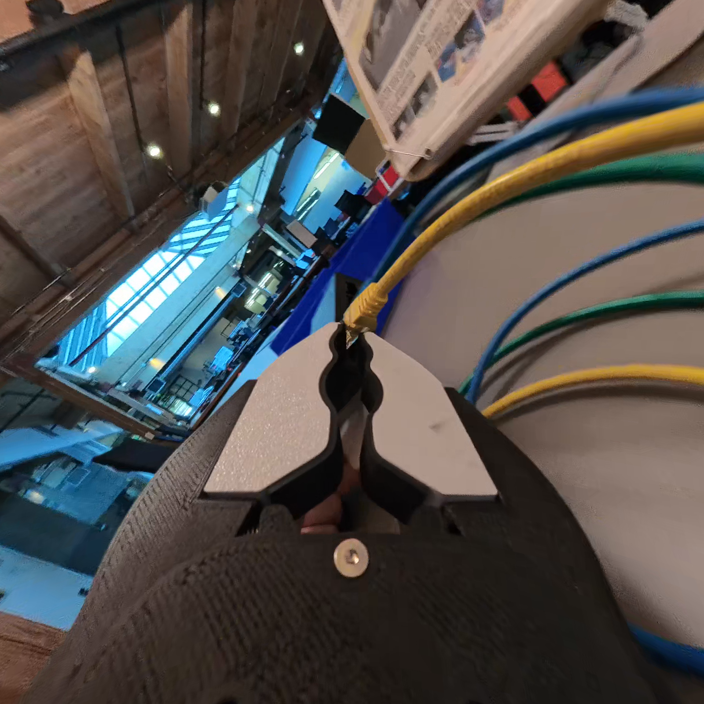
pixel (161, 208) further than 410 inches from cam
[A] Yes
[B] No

B

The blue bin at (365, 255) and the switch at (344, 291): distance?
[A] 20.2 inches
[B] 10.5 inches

B

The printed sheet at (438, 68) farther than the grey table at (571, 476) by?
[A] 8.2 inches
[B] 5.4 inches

A

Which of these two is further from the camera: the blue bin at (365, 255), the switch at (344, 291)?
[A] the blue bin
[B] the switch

A

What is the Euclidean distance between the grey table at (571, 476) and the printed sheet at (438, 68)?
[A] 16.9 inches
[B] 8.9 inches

A

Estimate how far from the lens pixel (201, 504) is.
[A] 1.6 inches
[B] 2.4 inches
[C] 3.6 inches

B

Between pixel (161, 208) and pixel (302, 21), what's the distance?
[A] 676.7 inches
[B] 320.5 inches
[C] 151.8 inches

C

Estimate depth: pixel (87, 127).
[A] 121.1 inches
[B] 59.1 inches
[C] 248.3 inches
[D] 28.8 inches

A

